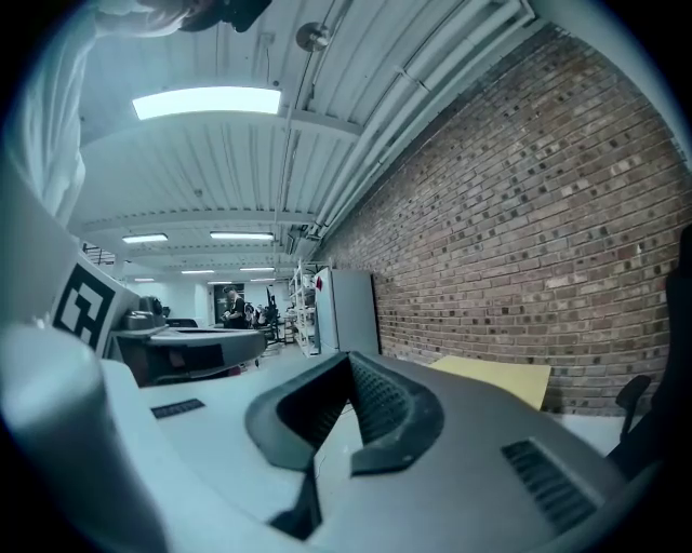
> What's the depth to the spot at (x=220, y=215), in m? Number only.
2.49
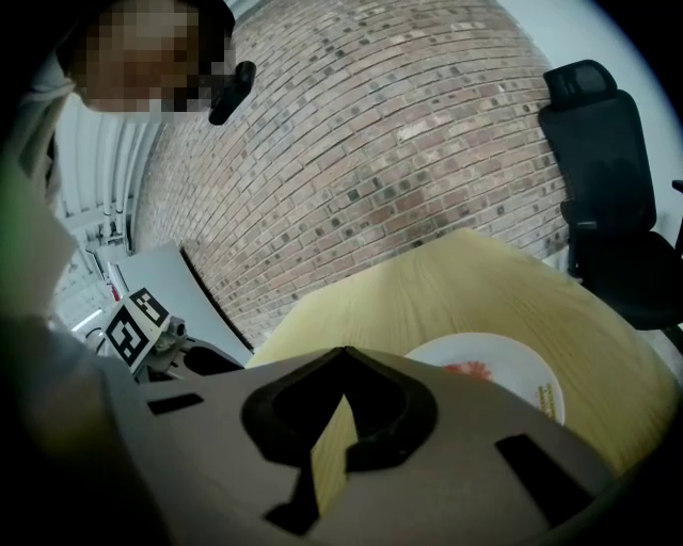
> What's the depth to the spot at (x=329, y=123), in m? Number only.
0.51
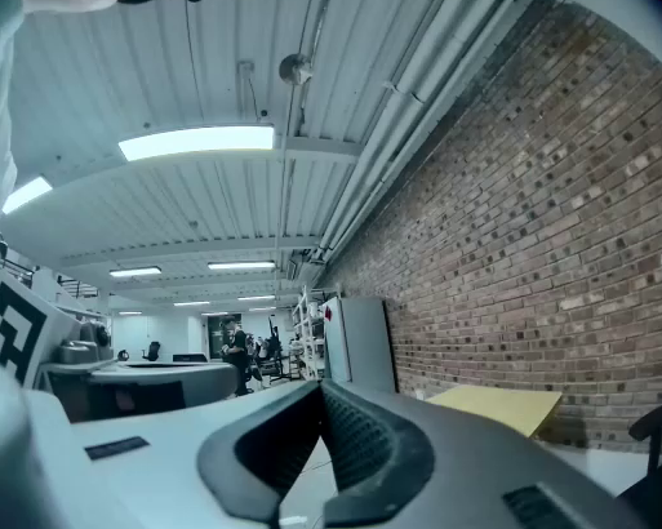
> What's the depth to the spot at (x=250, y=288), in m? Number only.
4.31
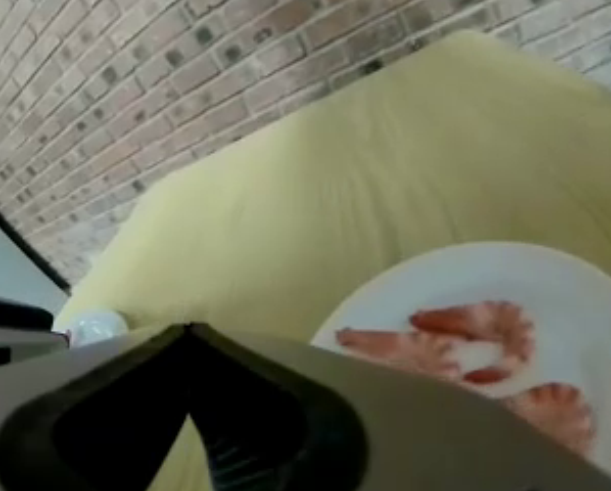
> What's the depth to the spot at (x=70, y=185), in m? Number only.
0.80
